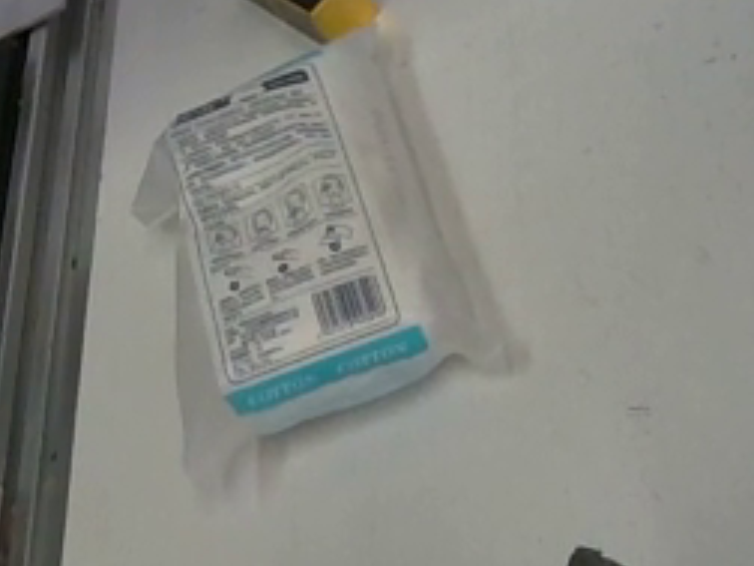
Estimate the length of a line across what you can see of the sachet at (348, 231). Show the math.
Actual size ≈ 9.8 cm
Edge pixels: (178, 295), (453, 192)
Size in the image = √((453 − 178)² + (295 − 192)²) = 294 px
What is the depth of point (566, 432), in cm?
32.8
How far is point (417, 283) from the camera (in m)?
0.337
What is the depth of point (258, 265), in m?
0.352
